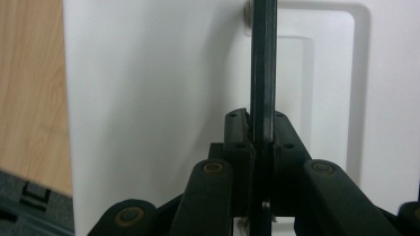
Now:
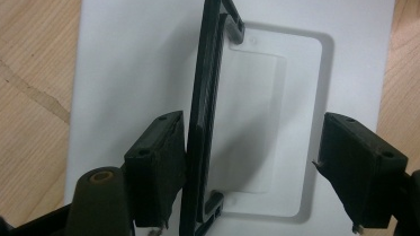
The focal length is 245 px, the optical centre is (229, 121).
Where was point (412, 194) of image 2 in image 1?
on the gripper
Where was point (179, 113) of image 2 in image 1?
on the gripper
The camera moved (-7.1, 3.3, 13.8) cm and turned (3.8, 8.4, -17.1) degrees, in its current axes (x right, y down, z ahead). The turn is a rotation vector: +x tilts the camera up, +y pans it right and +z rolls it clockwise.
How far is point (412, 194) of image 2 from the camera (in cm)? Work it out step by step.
Match in image 1: it moves with the camera, so can't triangulate
Estimated depth ~ 6.3 cm
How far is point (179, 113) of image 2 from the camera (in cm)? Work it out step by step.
Match in image 1: it moves with the camera, so can't triangulate
Estimated depth ~ 9.5 cm
